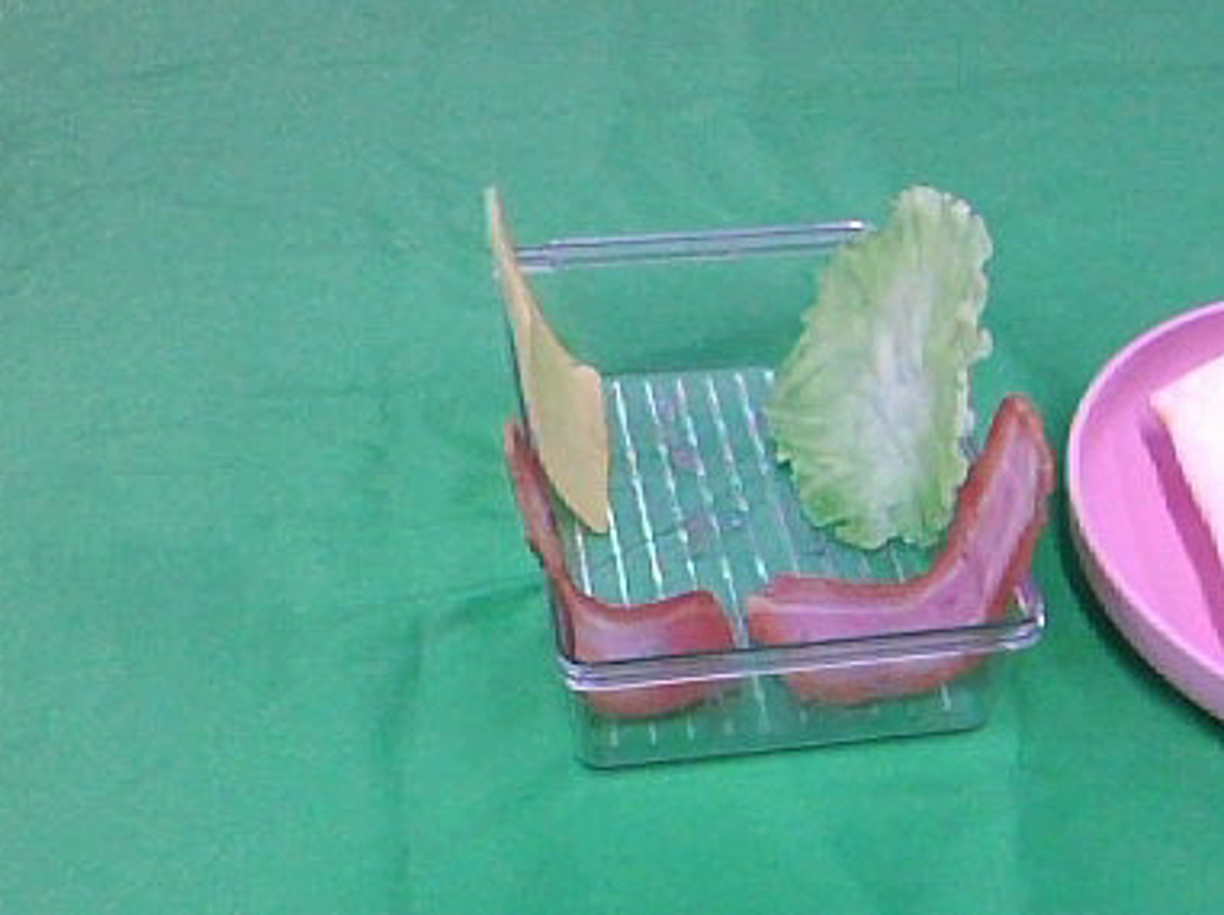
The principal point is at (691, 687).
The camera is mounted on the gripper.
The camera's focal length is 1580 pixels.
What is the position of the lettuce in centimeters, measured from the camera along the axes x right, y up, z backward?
(5.7, 8.4, -49.6)
